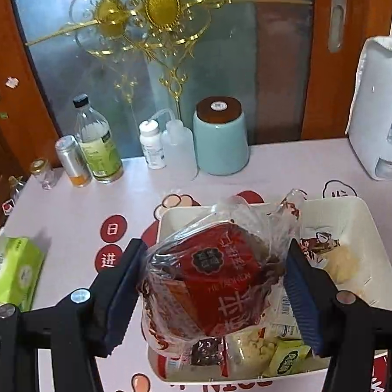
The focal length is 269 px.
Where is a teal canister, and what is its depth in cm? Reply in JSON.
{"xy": [220, 139], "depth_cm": 48.6}
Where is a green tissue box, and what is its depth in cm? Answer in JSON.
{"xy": [11, 270], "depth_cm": 33.2}
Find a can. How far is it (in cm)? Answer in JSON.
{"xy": [72, 160], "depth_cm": 51.2}
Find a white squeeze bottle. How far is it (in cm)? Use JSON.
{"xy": [179, 152], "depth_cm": 49.9}
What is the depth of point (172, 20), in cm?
43.6
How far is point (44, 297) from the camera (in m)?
0.367
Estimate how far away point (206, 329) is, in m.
0.089
